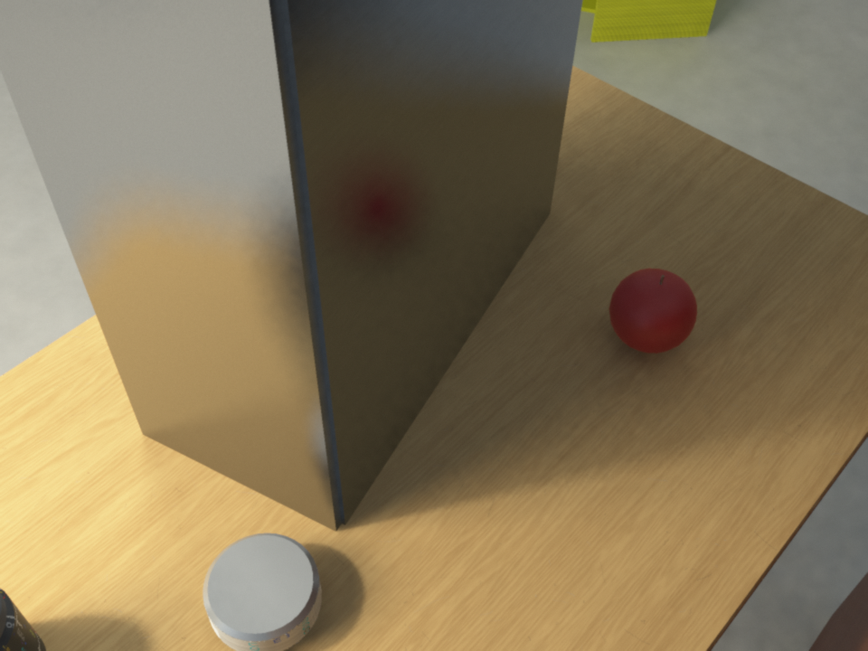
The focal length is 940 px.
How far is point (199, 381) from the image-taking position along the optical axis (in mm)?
689

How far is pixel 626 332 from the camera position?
85.3cm

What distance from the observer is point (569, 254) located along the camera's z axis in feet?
3.173

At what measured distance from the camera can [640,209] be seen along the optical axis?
101.3 centimetres

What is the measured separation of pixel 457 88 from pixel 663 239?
0.428 meters

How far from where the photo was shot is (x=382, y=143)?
1.806ft

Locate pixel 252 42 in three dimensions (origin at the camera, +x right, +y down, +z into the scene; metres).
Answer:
(-0.081, -0.126, 0.423)

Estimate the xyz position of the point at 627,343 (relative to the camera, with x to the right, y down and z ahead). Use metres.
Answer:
(0.177, 0.016, 0.863)

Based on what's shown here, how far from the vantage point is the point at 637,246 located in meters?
0.977

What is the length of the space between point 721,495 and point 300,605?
35.7cm

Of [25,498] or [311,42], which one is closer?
[311,42]

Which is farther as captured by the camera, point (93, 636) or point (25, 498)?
point (25, 498)

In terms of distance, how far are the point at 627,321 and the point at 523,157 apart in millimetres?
173

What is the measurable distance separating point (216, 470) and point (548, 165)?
16.75 inches

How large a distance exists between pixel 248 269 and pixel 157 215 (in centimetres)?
6.4

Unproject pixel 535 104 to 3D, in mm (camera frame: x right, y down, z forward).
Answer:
(87, -188, 805)

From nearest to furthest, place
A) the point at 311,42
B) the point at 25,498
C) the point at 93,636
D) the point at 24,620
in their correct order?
1. the point at 311,42
2. the point at 24,620
3. the point at 93,636
4. the point at 25,498

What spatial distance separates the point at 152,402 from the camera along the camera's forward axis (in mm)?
758

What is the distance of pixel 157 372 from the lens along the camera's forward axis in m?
0.714

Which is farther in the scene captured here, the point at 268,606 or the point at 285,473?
the point at 285,473

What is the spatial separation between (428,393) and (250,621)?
0.841 feet

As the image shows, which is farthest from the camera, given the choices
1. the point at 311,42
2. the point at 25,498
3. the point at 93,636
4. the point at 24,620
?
the point at 25,498

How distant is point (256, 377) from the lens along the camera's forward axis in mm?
642
